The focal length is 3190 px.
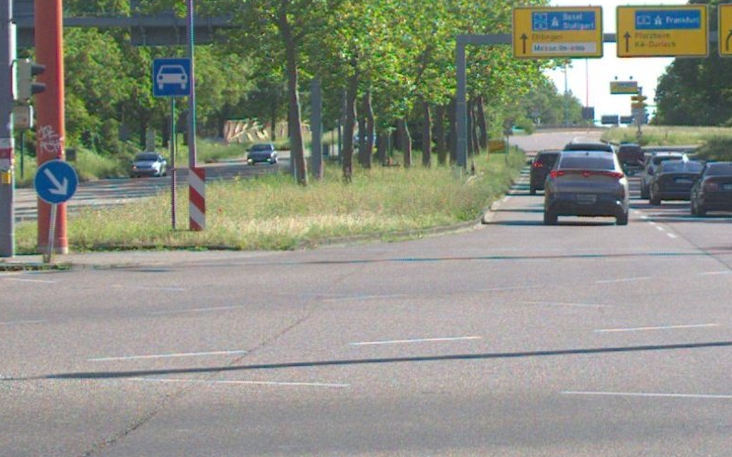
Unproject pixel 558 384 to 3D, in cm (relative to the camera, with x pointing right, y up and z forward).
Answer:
(127, -103, 2107)

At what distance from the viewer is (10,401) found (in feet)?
64.9

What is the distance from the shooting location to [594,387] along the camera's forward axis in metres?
20.6

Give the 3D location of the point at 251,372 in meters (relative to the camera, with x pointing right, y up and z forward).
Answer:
(-0.79, -1.00, 22.21)

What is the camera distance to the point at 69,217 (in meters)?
48.2

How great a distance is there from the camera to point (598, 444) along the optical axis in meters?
16.9

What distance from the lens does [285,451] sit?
16.6 m

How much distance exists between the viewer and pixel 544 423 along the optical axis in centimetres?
1816

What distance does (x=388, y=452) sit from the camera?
1653 centimetres

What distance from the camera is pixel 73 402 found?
64.8ft

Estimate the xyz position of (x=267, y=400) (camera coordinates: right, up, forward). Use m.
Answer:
(-0.60, -1.05, 19.72)

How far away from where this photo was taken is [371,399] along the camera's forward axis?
19.8m
